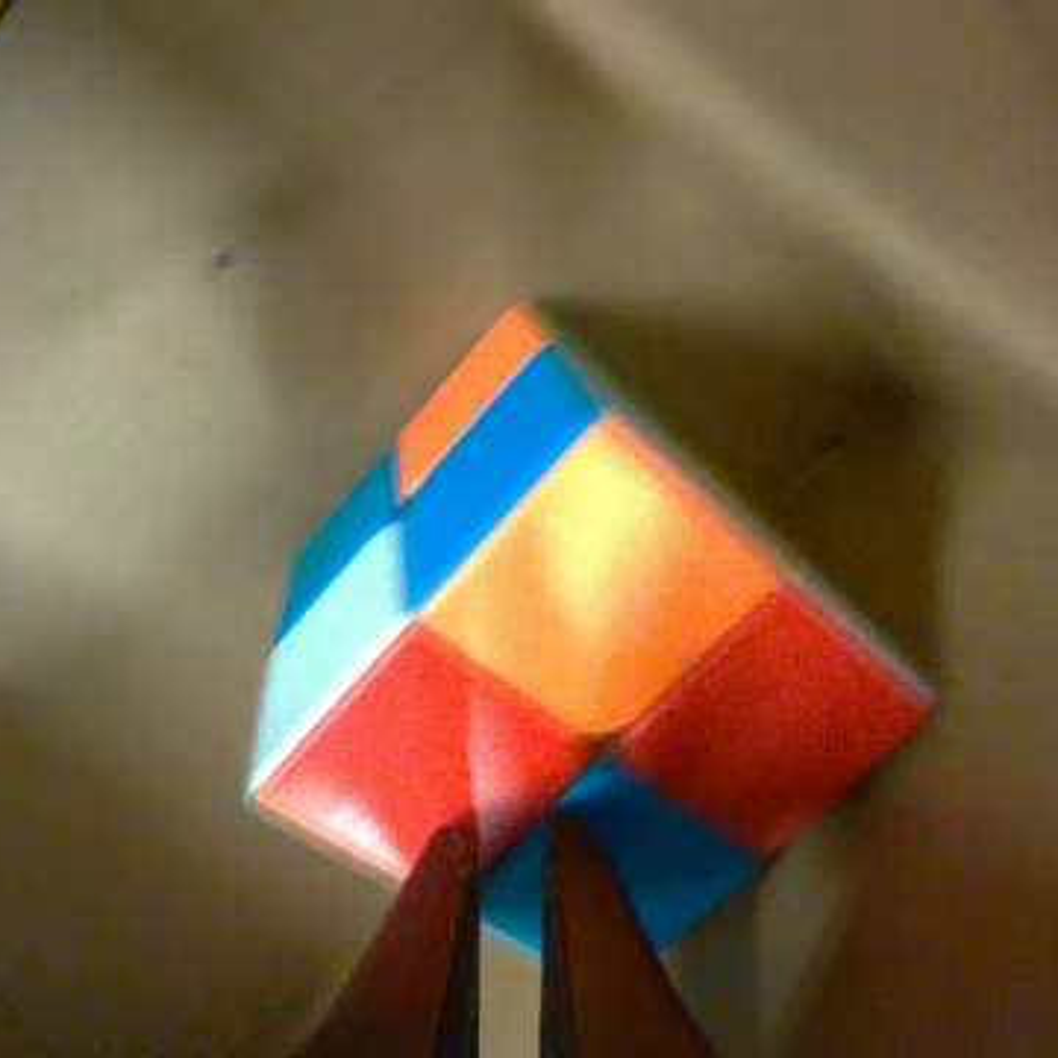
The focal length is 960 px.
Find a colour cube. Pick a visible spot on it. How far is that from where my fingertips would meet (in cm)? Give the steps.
Where the fingertips would meet: pixel (483, 876), depth ≈ 9.5 cm
Colour cube: pixel (562, 648), depth ≈ 8.6 cm
Forward = object depth - fingertip depth = 8.6 - 9.5 = -0.9 cm
Right of the fingertips ≈ 0.7 cm
Down from the fingertips ≈ -2.4 cm
Distance = sqrt(forward^2 + right^2 + down^2) = sqrt((-0.9)^2 + 0.7^2 + (-2.4)^2) = 2.7 cm
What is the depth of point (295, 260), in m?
0.12
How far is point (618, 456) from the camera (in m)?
0.08
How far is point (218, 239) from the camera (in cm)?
11.8
